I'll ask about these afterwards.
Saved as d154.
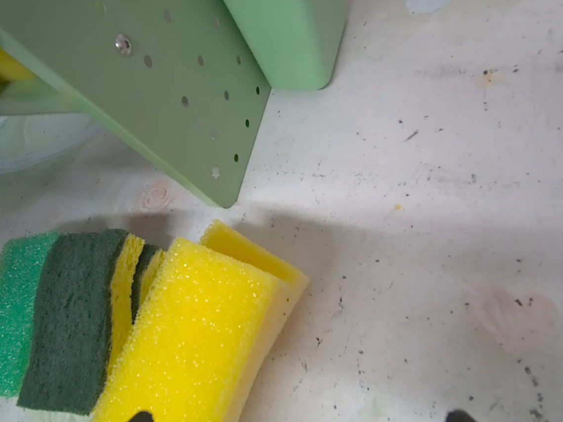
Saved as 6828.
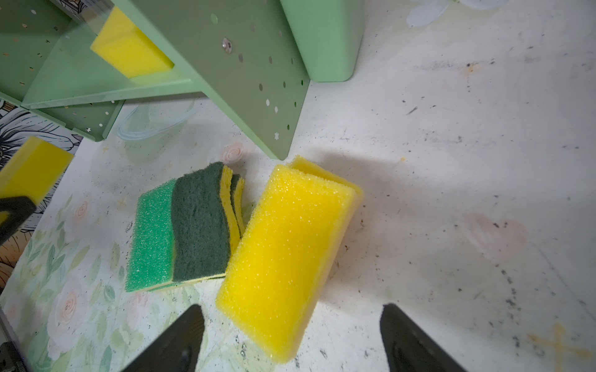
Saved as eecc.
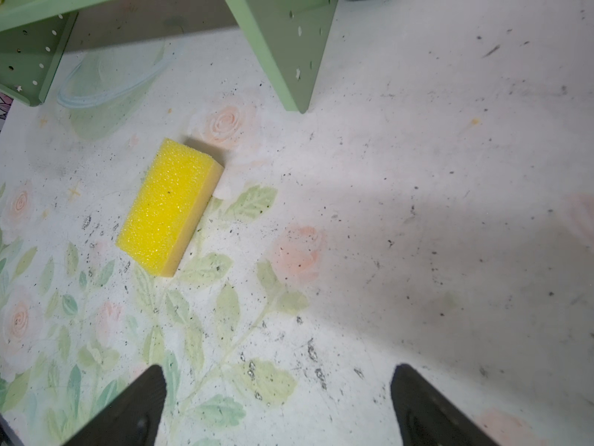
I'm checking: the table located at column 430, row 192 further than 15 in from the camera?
no
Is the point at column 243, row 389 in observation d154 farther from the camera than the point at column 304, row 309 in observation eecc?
no
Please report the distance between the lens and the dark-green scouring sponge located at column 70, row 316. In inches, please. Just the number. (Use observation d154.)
8.9
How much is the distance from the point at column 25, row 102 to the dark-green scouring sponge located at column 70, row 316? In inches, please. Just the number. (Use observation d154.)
4.9
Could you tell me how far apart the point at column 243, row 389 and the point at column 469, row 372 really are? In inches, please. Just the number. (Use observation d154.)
4.7
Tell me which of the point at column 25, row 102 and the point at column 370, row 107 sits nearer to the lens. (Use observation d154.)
point at column 25, row 102
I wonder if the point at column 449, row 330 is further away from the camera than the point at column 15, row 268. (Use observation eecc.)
no
